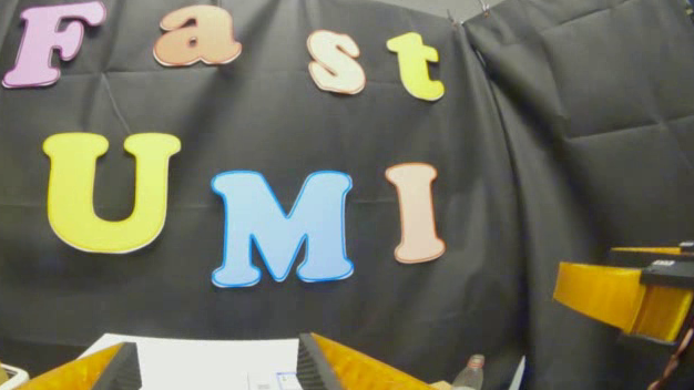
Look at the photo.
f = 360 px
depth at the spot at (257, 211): 84.1 centimeters.
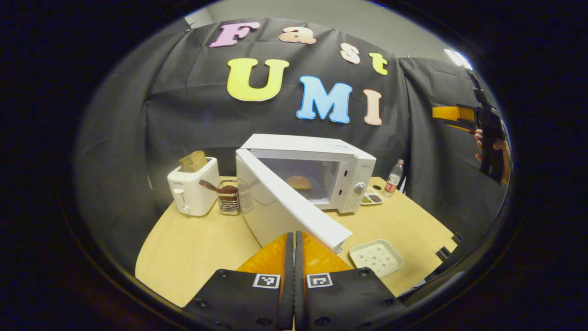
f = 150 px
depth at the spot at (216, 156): 71.2 centimeters.
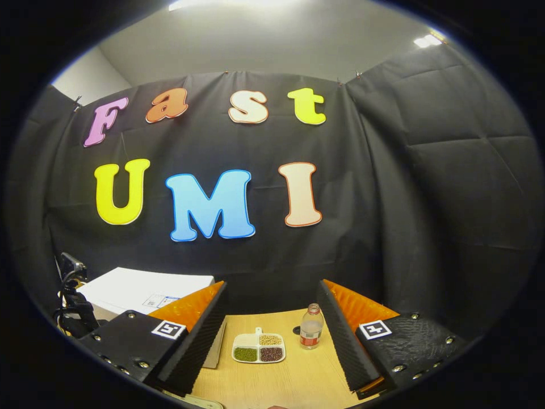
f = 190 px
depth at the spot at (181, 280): 43.6 centimeters.
